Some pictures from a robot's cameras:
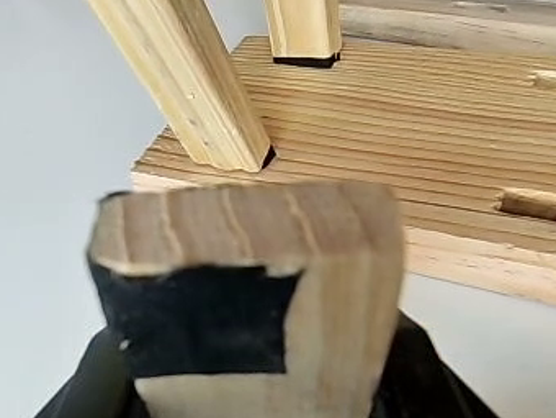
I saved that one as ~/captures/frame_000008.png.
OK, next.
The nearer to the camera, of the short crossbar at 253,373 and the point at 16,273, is the short crossbar at 253,373.
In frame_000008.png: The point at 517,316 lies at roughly 17.2 centimeters from the camera.
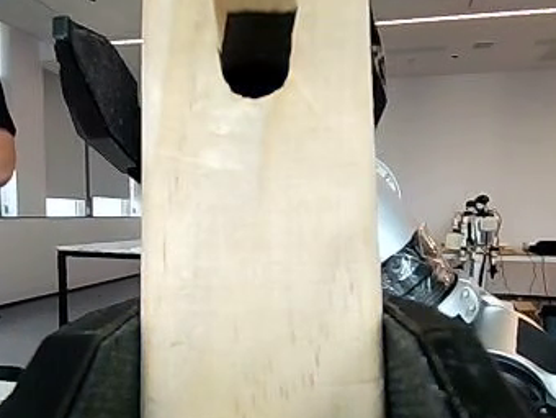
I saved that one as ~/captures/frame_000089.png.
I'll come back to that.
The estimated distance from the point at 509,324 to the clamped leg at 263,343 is 28.6 centimeters.
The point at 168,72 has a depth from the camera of 8.3 centimeters.
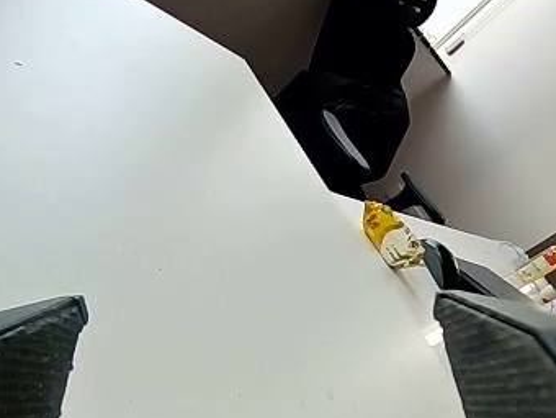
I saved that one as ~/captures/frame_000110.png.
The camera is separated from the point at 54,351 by 8.4 centimeters.
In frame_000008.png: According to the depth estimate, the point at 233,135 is 20.1 centimeters from the camera.
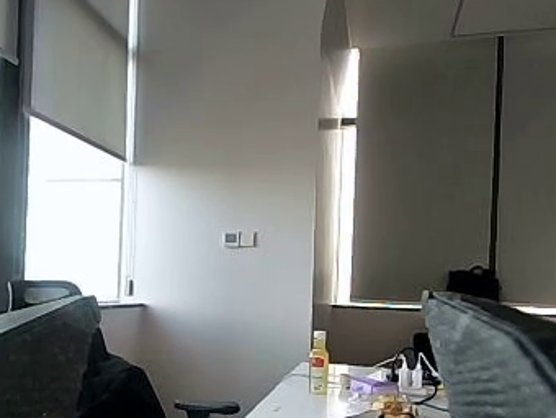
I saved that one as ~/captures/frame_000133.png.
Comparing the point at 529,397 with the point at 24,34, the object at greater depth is the point at 24,34.
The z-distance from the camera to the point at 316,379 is 143.2 centimeters.
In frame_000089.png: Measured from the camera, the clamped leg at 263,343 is 7.5 centimeters away.
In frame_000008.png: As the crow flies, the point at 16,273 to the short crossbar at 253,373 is 18.9 centimeters.
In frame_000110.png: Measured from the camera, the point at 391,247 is 61.2 centimeters away.
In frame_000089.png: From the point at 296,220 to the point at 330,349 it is 2.1 centimeters.
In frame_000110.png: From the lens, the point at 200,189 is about 38.6 centimeters away.
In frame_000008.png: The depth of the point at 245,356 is 5.5 centimeters.
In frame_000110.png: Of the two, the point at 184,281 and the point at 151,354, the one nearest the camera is the point at 151,354.
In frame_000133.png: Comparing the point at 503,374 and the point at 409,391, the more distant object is the point at 409,391.
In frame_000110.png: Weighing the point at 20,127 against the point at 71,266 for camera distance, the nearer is the point at 71,266.
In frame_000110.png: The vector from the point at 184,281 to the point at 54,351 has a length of 21.4 centimeters.
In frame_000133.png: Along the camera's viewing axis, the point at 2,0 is 172.5 centimeters out.
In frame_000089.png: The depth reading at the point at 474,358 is 6.7 centimeters.
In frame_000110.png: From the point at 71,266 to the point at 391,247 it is 44.6 centimeters.
